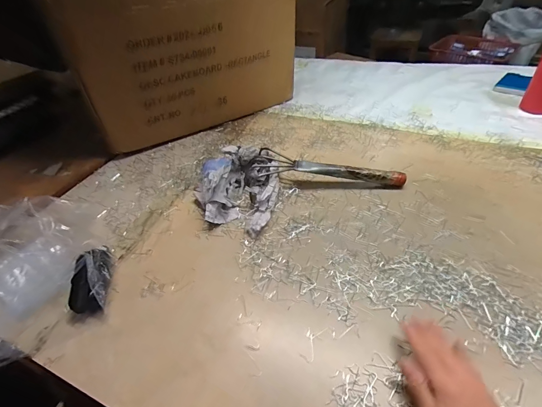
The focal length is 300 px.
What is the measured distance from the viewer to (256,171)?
0.595m

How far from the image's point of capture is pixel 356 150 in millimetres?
693

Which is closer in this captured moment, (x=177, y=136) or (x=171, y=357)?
(x=171, y=357)

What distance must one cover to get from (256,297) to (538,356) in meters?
0.339

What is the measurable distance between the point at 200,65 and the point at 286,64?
0.252 metres

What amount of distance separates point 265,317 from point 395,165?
0.426 m

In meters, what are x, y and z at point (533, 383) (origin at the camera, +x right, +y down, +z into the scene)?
(0.285, 0.196, 0.333)

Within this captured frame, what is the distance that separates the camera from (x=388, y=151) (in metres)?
0.679

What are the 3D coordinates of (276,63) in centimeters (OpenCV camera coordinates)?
(1.5, -36.7, 80.7)

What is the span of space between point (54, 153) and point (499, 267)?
1083 mm

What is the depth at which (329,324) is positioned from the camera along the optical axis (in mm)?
396

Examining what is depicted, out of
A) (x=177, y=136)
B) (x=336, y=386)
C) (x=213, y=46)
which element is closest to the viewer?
(x=336, y=386)

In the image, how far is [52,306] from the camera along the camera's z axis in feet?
1.420

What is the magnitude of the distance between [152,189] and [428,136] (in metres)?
0.627

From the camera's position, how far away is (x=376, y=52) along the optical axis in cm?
191.7

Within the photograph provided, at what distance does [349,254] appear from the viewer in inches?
18.82

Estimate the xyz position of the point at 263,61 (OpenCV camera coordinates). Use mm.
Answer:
(-20, -359, 782)

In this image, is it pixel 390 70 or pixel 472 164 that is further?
pixel 390 70

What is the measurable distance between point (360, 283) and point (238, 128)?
527 mm

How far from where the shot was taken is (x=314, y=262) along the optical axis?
0.471 m

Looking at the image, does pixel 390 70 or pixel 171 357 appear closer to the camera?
pixel 171 357

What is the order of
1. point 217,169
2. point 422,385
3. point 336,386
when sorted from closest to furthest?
point 422,385 < point 336,386 < point 217,169

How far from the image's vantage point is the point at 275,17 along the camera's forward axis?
0.737 meters
